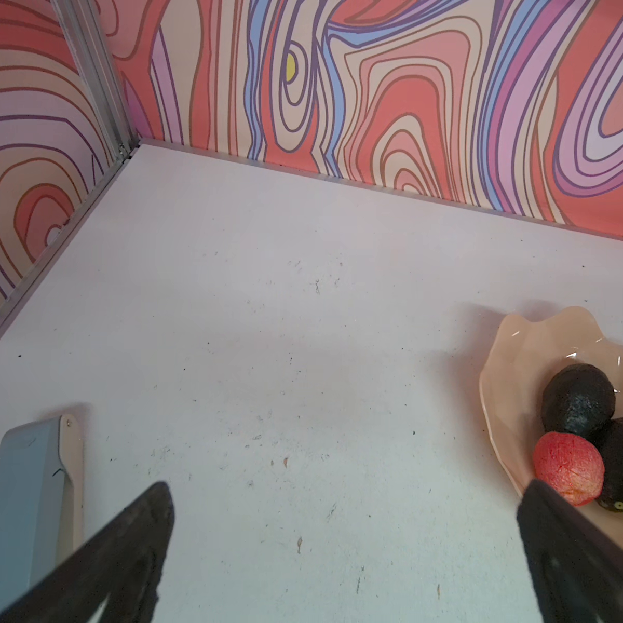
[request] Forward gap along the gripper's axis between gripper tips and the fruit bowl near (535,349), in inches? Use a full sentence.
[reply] Only counting the approach direction, the fruit bowl near (535,349) is forward of the fingertip plane by 10.9 inches.
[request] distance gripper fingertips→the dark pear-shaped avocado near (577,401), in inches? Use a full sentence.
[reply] The Euclidean distance from the gripper fingertips to the dark pear-shaped avocado near (577,401) is 13.7 inches.
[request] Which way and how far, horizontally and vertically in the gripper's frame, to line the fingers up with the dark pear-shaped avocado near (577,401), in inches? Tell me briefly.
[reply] Go 9.3 inches to the right and 5.8 inches down.
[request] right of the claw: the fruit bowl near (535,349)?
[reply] Yep
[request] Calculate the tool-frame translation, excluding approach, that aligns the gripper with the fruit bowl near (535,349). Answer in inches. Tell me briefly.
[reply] Shift 9.0 inches to the right and 5.3 inches down.
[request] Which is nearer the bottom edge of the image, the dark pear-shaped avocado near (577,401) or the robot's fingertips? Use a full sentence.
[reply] The robot's fingertips are closer to the bottom edge than the dark pear-shaped avocado near (577,401).
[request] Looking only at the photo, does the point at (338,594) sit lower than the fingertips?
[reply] Yep.
